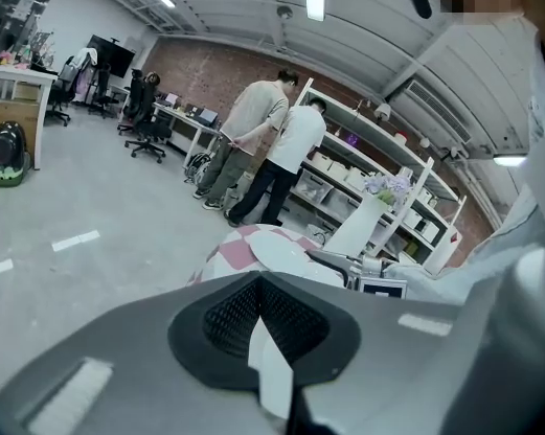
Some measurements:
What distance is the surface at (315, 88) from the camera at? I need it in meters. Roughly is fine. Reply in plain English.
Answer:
Its depth is about 2.1 m.
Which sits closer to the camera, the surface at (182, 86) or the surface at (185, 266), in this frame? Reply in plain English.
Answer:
Pretty sure it's the surface at (185, 266).
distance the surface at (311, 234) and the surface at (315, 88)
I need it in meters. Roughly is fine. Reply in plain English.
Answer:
Around 2.3 m, point to point.
